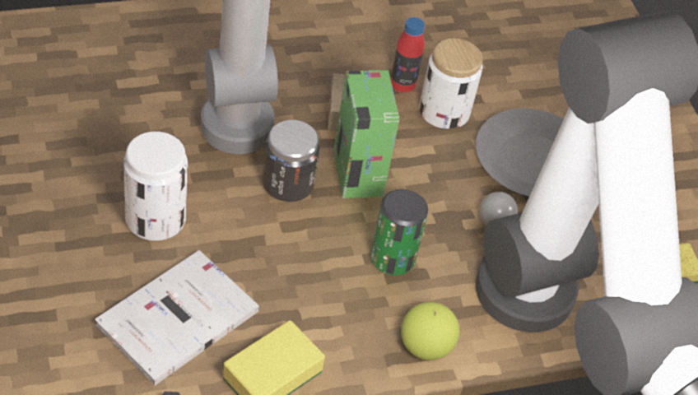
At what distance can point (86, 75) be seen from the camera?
2025 mm

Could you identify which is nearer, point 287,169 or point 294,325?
point 294,325

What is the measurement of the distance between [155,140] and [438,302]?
0.457m

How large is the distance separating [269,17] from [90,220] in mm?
522

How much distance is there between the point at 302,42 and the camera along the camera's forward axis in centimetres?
213.1

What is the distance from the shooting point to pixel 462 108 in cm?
200.4

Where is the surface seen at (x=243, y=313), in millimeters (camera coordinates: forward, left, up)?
(1749, 144, -159)

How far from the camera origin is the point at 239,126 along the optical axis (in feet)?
6.356

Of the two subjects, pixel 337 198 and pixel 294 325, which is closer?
pixel 294 325

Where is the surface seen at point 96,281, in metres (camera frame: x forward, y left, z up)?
(1.772, 0.349, -0.117)

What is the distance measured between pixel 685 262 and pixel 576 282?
0.182 meters

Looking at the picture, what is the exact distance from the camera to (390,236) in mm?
1772

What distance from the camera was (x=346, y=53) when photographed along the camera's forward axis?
6.974 ft

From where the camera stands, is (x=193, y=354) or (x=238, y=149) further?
(x=238, y=149)

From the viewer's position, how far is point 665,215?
1412 millimetres

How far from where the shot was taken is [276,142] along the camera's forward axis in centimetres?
183.7

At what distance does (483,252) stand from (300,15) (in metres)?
0.560

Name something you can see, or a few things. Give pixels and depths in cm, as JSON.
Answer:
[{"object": "jar", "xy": [450, 83], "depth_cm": 195.8}, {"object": "ball", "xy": [497, 206], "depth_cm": 187.6}]
